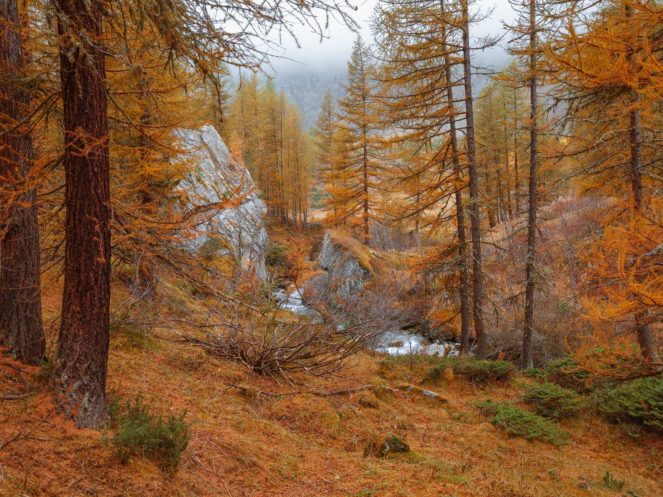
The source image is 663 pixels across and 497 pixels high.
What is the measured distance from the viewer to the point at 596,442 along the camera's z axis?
4.94m

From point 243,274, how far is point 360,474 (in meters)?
5.78

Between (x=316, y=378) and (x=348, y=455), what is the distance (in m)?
2.22

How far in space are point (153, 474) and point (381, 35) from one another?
9.53 meters

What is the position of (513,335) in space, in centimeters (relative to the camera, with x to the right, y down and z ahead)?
(595, 285, 1117)

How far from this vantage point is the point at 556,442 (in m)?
4.64

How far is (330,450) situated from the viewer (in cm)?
405

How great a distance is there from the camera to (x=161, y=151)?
12.9 ft

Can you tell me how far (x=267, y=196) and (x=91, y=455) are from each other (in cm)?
3182

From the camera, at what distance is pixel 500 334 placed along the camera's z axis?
454 inches

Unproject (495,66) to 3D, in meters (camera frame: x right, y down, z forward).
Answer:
(3.79, -4.21, 7.90)

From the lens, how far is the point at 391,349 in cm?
1194

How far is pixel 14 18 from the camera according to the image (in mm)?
3502

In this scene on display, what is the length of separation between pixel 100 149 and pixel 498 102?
31.5 meters

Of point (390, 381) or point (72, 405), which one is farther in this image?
point (390, 381)

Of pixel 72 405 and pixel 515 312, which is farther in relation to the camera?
pixel 515 312

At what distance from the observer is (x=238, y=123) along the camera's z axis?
31793mm

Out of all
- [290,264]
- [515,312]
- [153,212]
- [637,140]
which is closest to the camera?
[153,212]

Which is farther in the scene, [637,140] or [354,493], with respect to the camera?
[637,140]

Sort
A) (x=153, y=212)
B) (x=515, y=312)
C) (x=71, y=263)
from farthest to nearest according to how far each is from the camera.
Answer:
(x=515, y=312) > (x=153, y=212) > (x=71, y=263)

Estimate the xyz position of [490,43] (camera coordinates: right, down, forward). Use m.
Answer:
(3.58, -4.64, 7.73)

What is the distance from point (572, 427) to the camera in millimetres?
5398

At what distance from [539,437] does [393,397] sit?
221cm
